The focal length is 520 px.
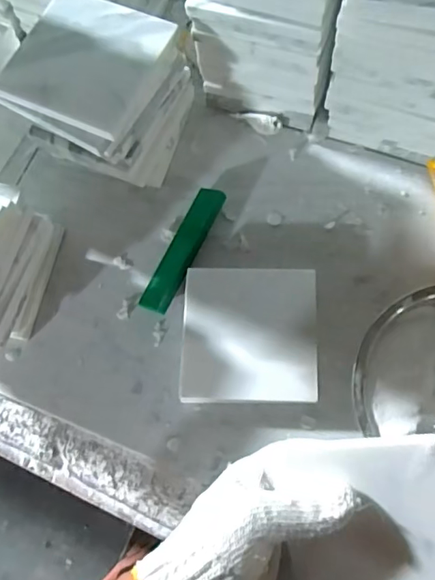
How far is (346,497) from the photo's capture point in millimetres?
300

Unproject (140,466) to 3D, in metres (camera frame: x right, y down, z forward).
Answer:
(-0.058, 0.133, 0.396)

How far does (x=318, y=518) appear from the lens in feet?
0.985

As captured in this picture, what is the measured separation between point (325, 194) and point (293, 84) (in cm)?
9.3

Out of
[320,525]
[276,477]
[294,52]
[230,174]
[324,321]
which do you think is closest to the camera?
[320,525]

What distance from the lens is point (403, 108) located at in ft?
1.260

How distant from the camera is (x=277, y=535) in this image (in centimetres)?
30.1

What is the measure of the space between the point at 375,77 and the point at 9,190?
0.894 feet

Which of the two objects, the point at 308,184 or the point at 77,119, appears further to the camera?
the point at 308,184

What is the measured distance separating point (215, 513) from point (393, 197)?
0.283 meters

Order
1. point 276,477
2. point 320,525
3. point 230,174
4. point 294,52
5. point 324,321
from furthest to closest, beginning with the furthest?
point 230,174 > point 324,321 > point 294,52 > point 276,477 > point 320,525

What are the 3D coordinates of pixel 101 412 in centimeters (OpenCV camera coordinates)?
(-8.9, 9.5, 40.6)

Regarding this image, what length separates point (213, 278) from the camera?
0.401 metres

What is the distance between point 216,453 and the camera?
38.2cm

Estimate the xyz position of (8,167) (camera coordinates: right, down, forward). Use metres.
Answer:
(-0.191, -0.112, 0.476)

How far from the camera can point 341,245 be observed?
422 mm

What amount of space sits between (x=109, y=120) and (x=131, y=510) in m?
0.285

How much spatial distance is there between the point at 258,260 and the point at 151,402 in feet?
0.463

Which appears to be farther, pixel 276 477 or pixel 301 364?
pixel 301 364

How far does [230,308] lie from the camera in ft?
1.288

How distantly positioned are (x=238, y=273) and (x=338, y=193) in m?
0.118

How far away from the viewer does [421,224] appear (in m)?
0.419
